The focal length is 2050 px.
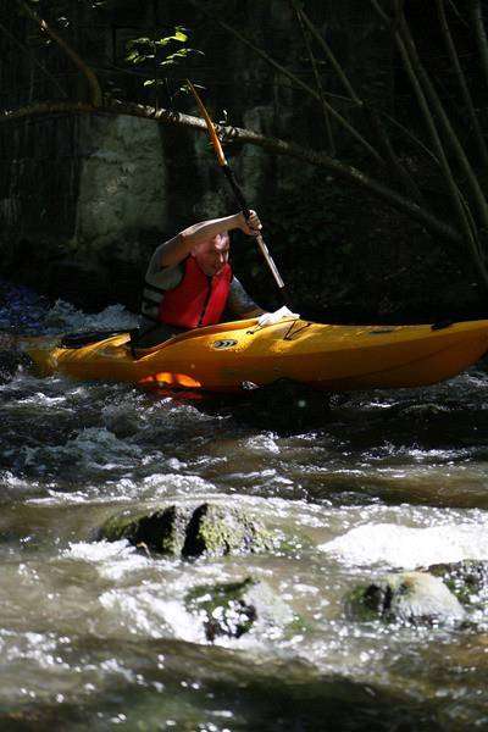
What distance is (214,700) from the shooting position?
4520 millimetres

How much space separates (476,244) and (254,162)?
4.34 meters

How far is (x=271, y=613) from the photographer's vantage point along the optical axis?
5.31 meters

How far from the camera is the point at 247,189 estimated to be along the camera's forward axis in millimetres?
16766

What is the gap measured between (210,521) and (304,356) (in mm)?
4492

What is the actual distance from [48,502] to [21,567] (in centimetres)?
145

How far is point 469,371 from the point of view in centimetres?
1277

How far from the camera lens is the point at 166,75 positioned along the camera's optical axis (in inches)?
650

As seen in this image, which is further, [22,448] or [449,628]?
[22,448]

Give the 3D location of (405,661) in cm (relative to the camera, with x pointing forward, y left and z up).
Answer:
(488, -39, -71)

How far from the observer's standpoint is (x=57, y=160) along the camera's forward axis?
1767cm

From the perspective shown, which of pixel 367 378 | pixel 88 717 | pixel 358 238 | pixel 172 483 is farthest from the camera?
pixel 358 238

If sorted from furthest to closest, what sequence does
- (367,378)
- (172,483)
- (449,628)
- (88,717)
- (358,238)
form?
(358,238), (367,378), (172,483), (449,628), (88,717)

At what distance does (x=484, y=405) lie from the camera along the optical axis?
432 inches

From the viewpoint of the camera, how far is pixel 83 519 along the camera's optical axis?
711 cm

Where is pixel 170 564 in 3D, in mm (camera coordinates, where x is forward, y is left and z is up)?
(6098, 220, -591)

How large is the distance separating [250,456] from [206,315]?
296cm

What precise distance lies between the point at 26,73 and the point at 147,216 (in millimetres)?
2338

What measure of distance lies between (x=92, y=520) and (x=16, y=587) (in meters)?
1.27

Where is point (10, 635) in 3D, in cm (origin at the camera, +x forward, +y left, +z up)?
(514, 59, -68)

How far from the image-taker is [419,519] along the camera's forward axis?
6977 mm

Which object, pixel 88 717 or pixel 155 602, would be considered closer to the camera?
pixel 88 717

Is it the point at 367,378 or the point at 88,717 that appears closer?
the point at 88,717
